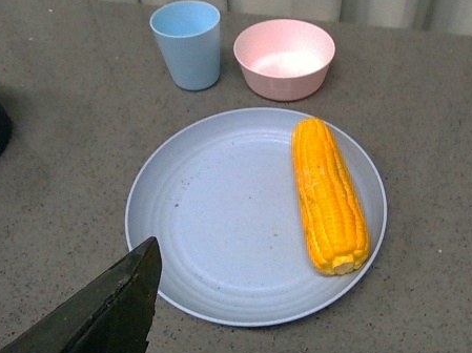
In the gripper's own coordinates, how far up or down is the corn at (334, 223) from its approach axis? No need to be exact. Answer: Down by 0.14 metres
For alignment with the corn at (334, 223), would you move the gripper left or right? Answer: Right
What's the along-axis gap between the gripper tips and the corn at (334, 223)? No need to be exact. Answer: 0.18 metres
